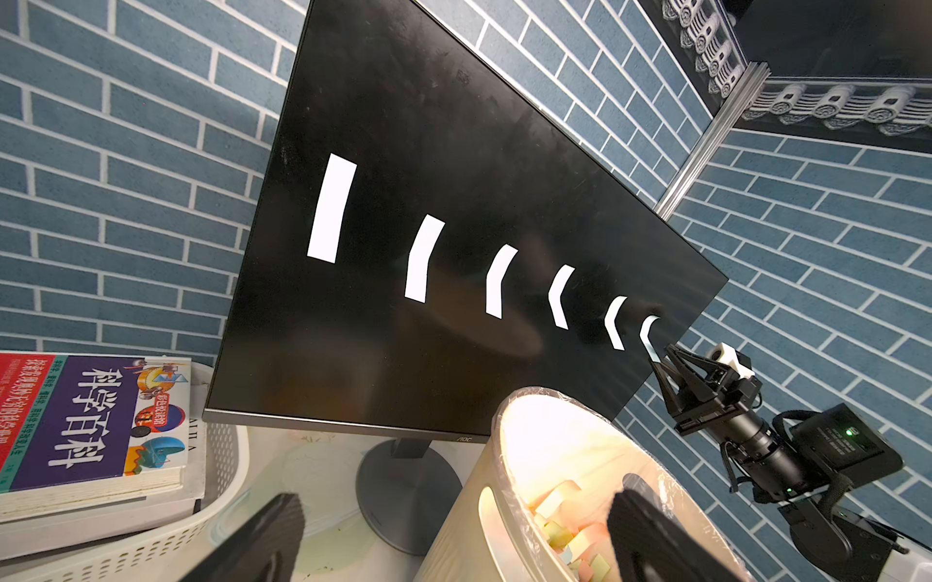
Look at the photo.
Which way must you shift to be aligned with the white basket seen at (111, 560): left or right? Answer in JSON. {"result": "left"}
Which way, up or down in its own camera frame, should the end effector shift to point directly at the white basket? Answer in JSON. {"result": "down"}
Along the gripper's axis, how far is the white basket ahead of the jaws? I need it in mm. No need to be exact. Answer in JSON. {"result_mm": 116}
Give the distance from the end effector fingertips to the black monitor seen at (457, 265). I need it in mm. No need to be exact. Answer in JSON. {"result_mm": 247}
